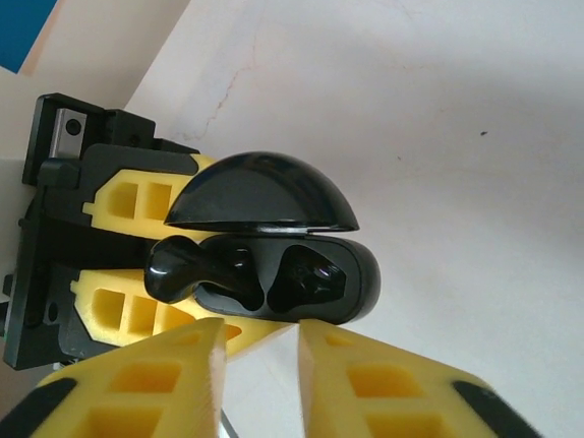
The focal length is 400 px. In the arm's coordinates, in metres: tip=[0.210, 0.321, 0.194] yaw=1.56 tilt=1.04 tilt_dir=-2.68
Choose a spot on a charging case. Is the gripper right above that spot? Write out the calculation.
Charging case: at (340, 286)
Where the gripper would land: (277, 338)
Offset right in the picture ≈ 0.021 m
Offset up in the picture ≈ 0.009 m
Picture right, in the arm's axes = (cos(yaw), sin(yaw)) = (cos(1.56), sin(1.56)) = (0.011, 1.000)
Picture up, in the arm's axes = (-sin(yaw), cos(yaw)) = (-1.000, 0.011)
Move = offset right × picture right + offset up × picture up = 0.021 × (0.011, 1.000) + 0.009 × (-1.000, 0.011) = (-0.009, 0.021) m
New position = tip + move = (0.210, 0.321) + (-0.009, 0.021) = (0.201, 0.342) m
Distance to move = √((-0.009)² + 0.021²) = 0.023 m
Lined up (within 0.02 m)? 0.023 ≥ 0.02, so no
